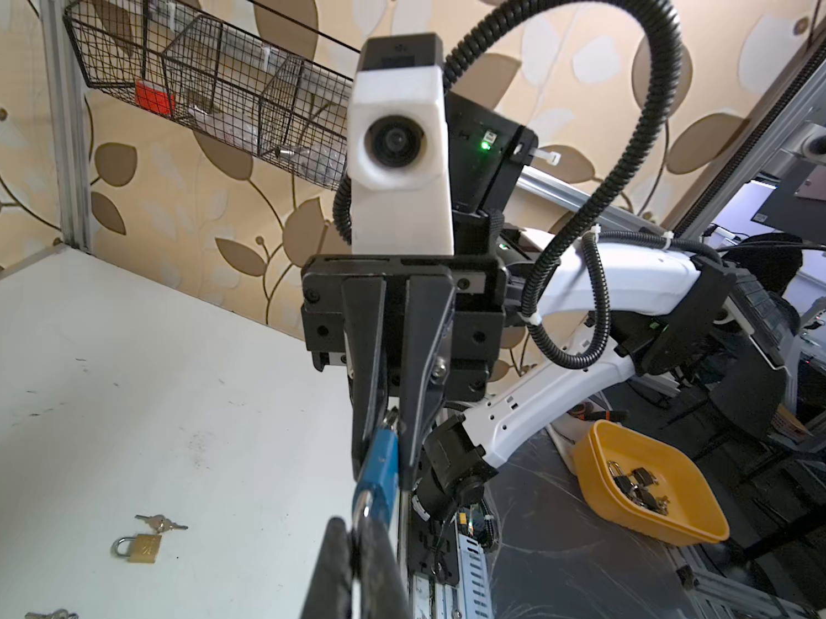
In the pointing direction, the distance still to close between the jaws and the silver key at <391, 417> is 1.6 inches.
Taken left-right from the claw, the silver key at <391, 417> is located 0.5 inches right.
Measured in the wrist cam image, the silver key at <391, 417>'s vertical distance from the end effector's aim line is 0.2 inches up.
